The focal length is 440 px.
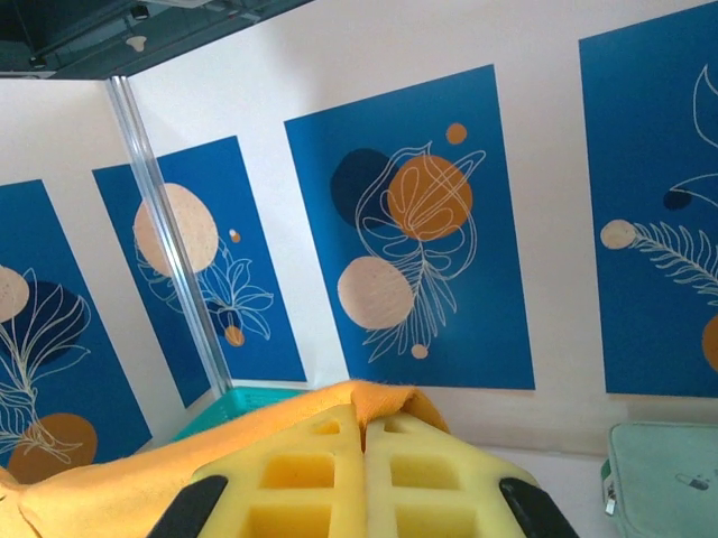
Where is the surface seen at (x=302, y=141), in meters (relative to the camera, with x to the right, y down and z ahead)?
(-0.110, -0.257, 0.889)

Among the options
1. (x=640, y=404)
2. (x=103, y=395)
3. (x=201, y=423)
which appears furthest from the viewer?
(x=201, y=423)

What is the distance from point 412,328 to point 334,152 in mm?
396

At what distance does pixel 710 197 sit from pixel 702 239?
64mm

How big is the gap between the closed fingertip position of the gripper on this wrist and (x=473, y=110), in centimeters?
74.1

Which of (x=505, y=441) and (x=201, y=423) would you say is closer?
(x=505, y=441)

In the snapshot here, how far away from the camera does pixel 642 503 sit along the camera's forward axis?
2.078 ft

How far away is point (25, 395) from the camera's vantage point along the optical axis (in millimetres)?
801

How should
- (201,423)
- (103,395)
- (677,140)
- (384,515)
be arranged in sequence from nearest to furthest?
(384,515)
(677,140)
(103,395)
(201,423)

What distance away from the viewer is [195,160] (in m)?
1.01

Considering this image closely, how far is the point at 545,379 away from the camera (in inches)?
33.65

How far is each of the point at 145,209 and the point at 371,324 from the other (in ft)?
2.02

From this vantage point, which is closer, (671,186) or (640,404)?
(671,186)

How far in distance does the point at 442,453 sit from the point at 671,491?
78.9 cm

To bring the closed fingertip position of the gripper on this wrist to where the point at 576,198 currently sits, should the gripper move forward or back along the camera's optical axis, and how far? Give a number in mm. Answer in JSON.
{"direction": "forward", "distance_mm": 631}

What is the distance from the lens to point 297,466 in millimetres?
72

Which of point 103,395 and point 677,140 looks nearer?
point 677,140

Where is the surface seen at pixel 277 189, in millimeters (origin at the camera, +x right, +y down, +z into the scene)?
(-171, -171, 951)

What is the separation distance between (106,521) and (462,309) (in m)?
0.77

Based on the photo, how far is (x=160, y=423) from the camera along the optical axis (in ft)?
3.44

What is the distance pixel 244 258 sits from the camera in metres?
1.05

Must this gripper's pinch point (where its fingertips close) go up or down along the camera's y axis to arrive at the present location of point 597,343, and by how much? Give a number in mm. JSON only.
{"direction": "down", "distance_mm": 101}

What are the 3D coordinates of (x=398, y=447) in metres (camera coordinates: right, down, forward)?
(0.007, 0.029, 0.072)

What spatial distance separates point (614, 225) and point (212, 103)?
820 mm

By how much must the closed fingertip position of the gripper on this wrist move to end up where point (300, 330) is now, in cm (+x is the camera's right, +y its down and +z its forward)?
(-13.8, 11.3, 96.9)

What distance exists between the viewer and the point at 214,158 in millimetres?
990

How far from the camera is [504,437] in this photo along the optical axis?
93.5 centimetres
